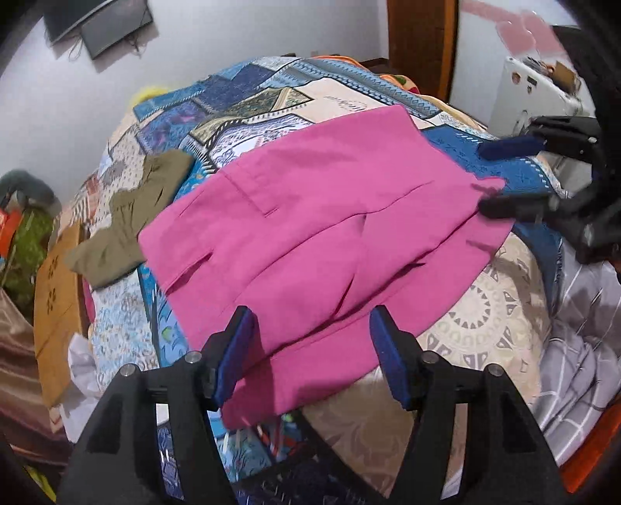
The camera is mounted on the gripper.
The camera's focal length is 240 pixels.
### What's the distance from my viewpoint to the bedspread @ (264, 101)?
Seen from the camera, the bedspread @ (264, 101) lies at a depth of 40.8 cm.

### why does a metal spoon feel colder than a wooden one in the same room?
Metal conducts heat away from your hand faster than wood does.

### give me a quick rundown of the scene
A bright pink garment lies spread across a bed with a colorful patchwork-style cover, and a smaller olive cloth sits beside it. Black gripper fingers with blue pads reach in from the bottom and right. Assorted items are piled to the left, against a pale wall.

### Find the distance between the pants @ (318, 232) and the camera.
The z-distance from the camera to the pants @ (318, 232) is 16.1 cm.

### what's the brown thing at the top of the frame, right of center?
It looks like part of a wooden door or door frame.

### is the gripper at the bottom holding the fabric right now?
No, its fingers are open and not clamped on the cloth.

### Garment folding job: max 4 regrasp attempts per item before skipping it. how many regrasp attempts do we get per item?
4 attempts

